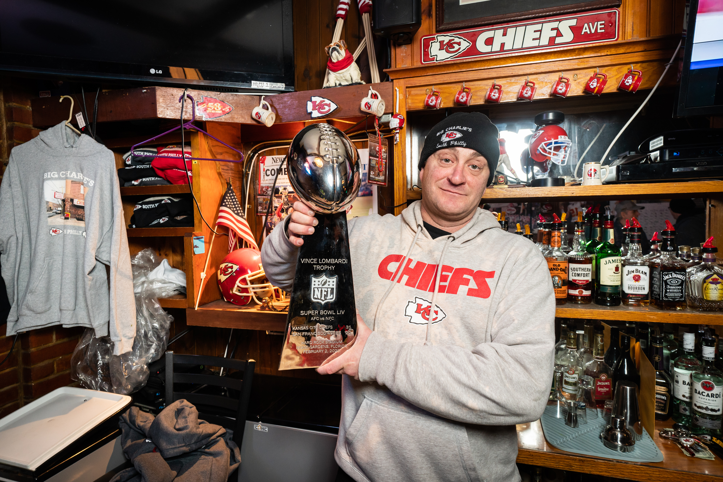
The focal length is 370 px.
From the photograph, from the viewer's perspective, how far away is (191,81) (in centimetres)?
164

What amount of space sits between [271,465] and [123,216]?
1.22m

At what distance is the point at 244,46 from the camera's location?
170 cm

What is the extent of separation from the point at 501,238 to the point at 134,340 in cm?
166

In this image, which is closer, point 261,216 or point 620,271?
point 620,271

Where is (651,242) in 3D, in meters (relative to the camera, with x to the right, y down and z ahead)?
(1.12, 0.01, 1.44)

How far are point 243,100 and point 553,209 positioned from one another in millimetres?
1448

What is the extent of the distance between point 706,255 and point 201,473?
186 centimetres

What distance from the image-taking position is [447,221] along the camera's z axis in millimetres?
1164

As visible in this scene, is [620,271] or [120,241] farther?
[120,241]

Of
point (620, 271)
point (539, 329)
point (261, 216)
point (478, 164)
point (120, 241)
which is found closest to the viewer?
point (539, 329)

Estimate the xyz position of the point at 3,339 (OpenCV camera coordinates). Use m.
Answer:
(-1.62, 0.45, 1.69)

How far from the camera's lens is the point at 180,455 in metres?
1.32

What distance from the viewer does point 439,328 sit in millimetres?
1006

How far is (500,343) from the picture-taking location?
2.93 feet

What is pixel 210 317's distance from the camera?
1658 millimetres

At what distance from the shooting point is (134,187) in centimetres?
176

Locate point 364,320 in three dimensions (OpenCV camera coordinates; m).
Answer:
(0.01, 0.23, 1.10)

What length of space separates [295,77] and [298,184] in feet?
4.28

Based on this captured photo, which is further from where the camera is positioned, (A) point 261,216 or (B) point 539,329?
(A) point 261,216

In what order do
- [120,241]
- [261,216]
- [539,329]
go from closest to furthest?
[539,329] < [120,241] < [261,216]

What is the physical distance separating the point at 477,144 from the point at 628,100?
91cm

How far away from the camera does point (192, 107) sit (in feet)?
5.14
